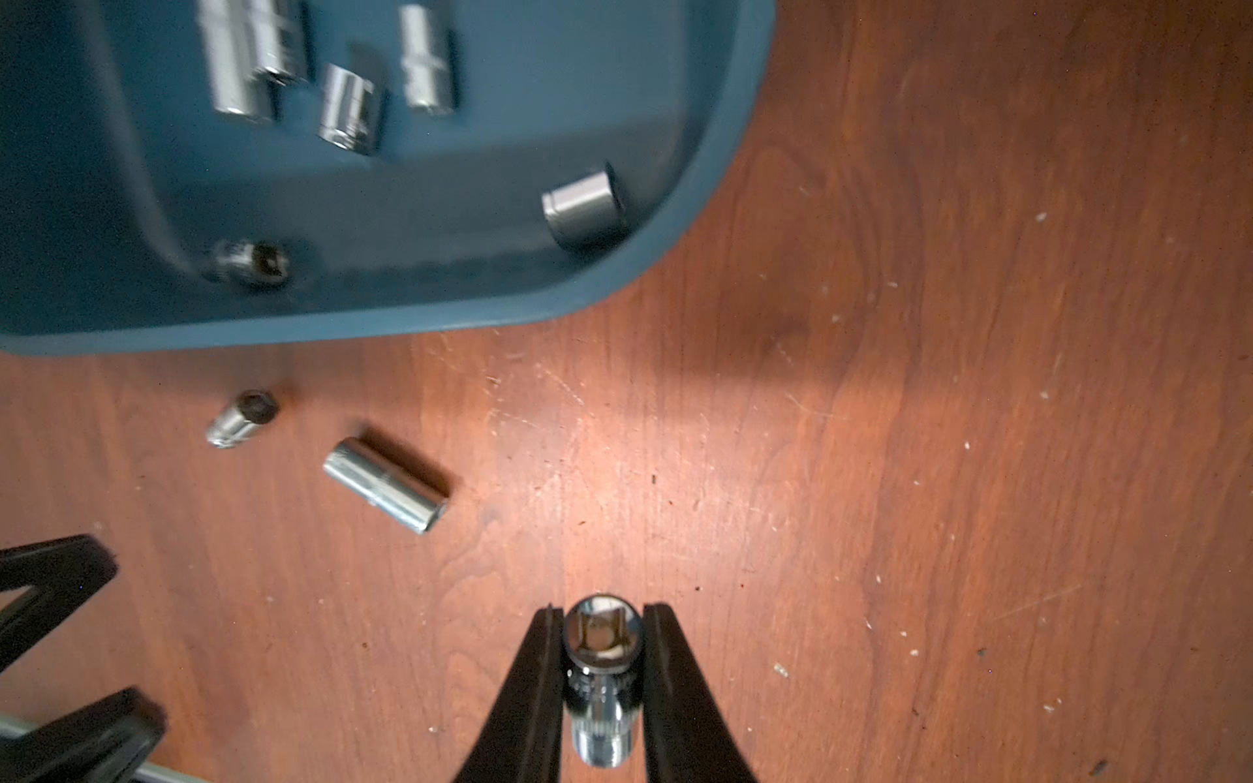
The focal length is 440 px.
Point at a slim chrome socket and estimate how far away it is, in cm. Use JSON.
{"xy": [415, 504], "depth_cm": 17.1}
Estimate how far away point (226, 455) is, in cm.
20.3
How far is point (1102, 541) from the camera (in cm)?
13.8
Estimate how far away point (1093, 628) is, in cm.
14.4
